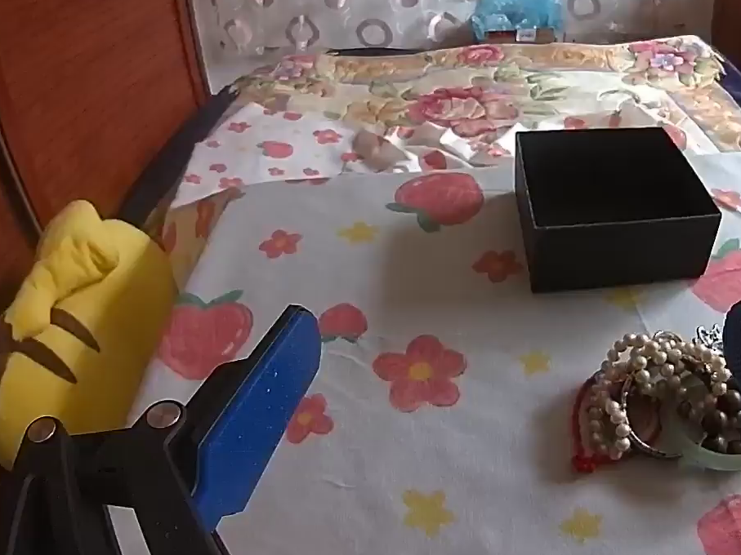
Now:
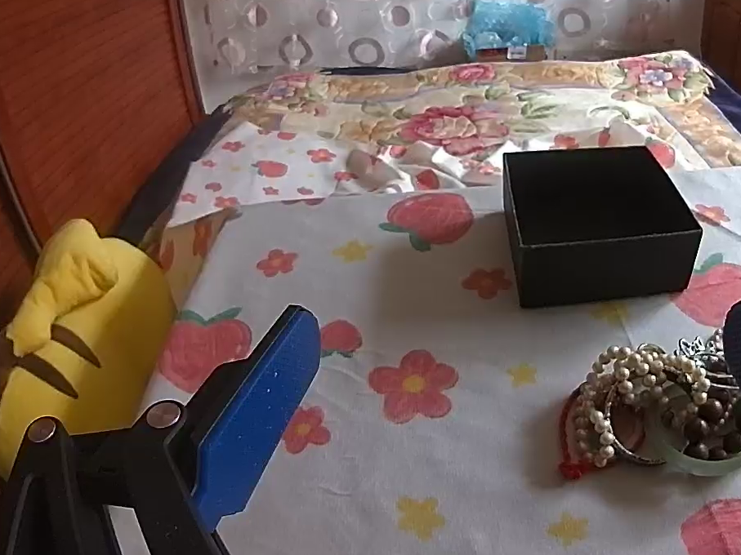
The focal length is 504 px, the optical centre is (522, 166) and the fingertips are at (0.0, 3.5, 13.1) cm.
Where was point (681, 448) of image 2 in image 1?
[699, 441]
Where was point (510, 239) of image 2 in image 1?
[521, 221]
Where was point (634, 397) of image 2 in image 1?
[651, 386]
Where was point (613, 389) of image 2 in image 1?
[629, 378]
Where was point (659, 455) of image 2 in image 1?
[676, 448]
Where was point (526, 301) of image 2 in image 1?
[538, 285]
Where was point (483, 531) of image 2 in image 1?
[494, 528]
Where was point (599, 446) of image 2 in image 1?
[614, 438]
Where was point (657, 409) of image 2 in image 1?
[674, 400]
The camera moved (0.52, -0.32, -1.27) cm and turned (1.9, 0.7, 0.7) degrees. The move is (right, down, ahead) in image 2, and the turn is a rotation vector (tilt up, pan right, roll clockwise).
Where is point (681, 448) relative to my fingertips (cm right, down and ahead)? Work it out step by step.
In image 1: (699, 441)
Lens distortion: too large to triangulate
Estimated depth ≈ 22.7 cm
Right of the camera ≈ 8.4 cm
Down from the camera ≈ 15.0 cm
From the fingertips = (right, down, depth) − fingertips = (8.4, 15.0, 22.7) − (0.0, 3.5, 13.1) = (8.4, 11.5, 9.6) cm
Is that point where the fingertips would close? no
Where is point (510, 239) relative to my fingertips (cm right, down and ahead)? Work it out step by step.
In image 1: (521, 221)
Lens distortion: small
Without the rotation = (521, 221) rotated by (-1.9, -0.7, -0.7) degrees = (516, 238)
Disparity in x = 516 − 510 = 6 px, too small to triangulate
Estimated depth ≈ 38.2 cm
Right of the camera = (x − centre x) × depth / focal length = (510 − 522) × 38.2 / 504 = -0.9 cm
Down from the camera = (y − centre y) × depth / focal length = (239 − 166) × 38.2 / 504 = 5.5 cm
From the fingertips = (right, down, depth) − fingertips = (-0.9, 5.5, 38.2) − (0.0, 3.5, 13.1) = (-0.9, 2.0, 25.1) cm
Is that point where the fingertips would close? no
